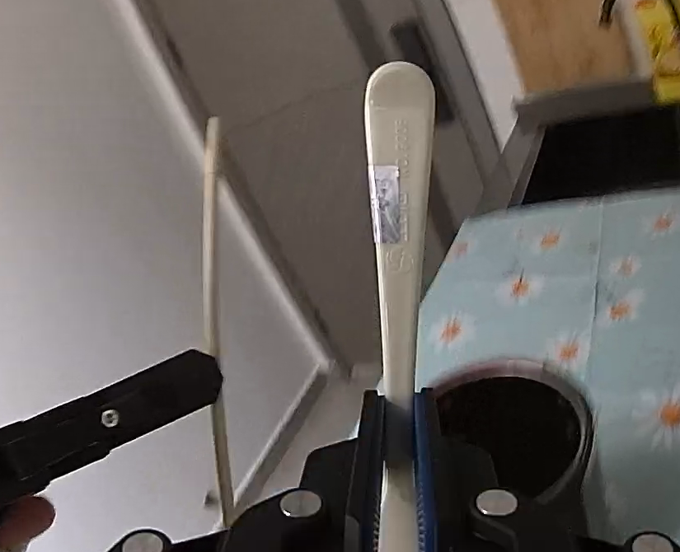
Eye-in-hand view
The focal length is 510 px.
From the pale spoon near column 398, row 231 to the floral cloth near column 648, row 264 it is 0.50 metres.
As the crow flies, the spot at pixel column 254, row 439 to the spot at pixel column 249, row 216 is 0.79 metres.
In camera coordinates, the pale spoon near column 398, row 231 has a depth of 0.12 metres.
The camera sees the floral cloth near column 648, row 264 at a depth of 0.49 metres.
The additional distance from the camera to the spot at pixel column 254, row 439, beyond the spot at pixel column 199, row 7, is 0.43 metres.
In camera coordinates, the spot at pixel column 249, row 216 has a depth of 1.74 metres.
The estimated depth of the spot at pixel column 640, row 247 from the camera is 0.52 metres.
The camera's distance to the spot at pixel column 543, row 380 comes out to 0.24 metres.
